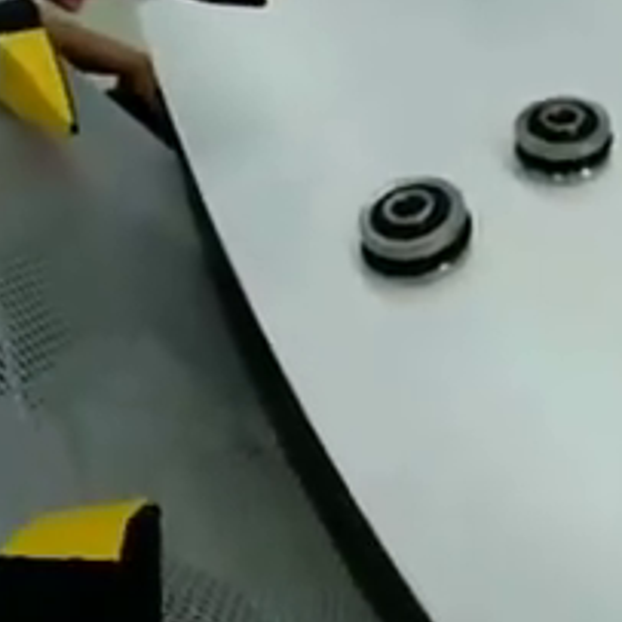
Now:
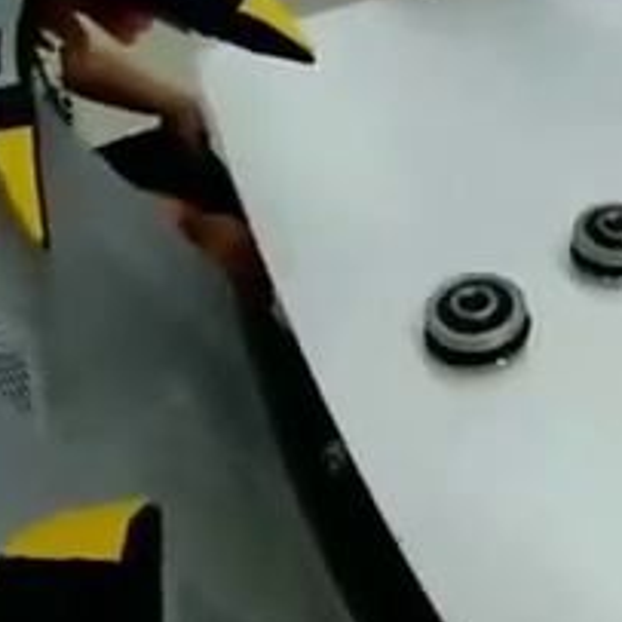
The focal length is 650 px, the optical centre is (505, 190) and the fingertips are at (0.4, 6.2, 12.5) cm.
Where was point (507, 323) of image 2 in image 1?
[445, 225]
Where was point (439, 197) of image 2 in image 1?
[382, 109]
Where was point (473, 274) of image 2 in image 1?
[409, 178]
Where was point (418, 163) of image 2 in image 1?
[357, 78]
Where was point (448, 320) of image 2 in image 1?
[382, 227]
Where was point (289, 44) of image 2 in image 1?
out of view
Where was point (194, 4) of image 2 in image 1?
out of view
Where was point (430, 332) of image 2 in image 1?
[365, 242]
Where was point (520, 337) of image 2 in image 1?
[461, 240]
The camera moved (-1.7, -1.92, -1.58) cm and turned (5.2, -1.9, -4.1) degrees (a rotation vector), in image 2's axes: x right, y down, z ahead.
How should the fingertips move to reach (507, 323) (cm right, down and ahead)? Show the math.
In image 1: (445, 225)
Lens distortion: small
With the camera's turn undone = (445, 225) rotated by (-5.2, 1.9, 4.1) degrees = (462, 281)
Parallax in x = 462 - 507 = -45 px
Pixels from centre = 462 - 505 = -43 px
Depth = (focal length × move right - pixels from centre × move ahead) / parallax = (650 × (-1.7) - (-43) × (-1.58)) / (-45) = (-1105 - 67.94) / (-45) = -1172.94 / (-45) = 26.1 cm
Right of the camera = (x - centre x) × depth / focal length = (507 - 505) × 26.1 / 650 = 0.1 cm
Down from the camera = (y - centre y) × depth / focal length = (323 - 190) × 26.1 / 650 = 5.3 cm
From the fingertips = (right, down, depth) - fingertips = (0.1, 5.3, 26.1) - (0.4, 6.2, 12.5) = (-0.3, -0.9, 13.6) cm
Is that point where the fingertips would close? no
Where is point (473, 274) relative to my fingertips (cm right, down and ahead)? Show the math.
In image 1: (409, 178)
Lens distortion: small
With the camera's turn undone = (409, 178) rotated by (-5.2, 1.9, 4.1) degrees = (430, 231)
Parallax in x = 430 - 473 = -43 px
Pixels from centre = 430 - 505 = -75 px
Depth = (focal length × move right - pixels from centre × move ahead) / parallax = (650 × (-1.7) - (-75) × (-1.58)) / (-43) = (-1105 - 118.5) / (-43) = -1223.5 / (-43) = 28.5 cm
Right of the camera = (x - centre x) × depth / focal length = (473 - 505) × 28.5 / 650 = -1.4 cm
Down from the camera = (y - centre y) × depth / focal length = (274 - 190) × 28.5 / 650 = 3.7 cm
From the fingertips = (right, down, depth) - fingertips = (-1.4, 3.7, 28.5) - (0.4, 6.2, 12.5) = (-1.8, -2.5, 16.0) cm
Is that point where the fingertips would close? no
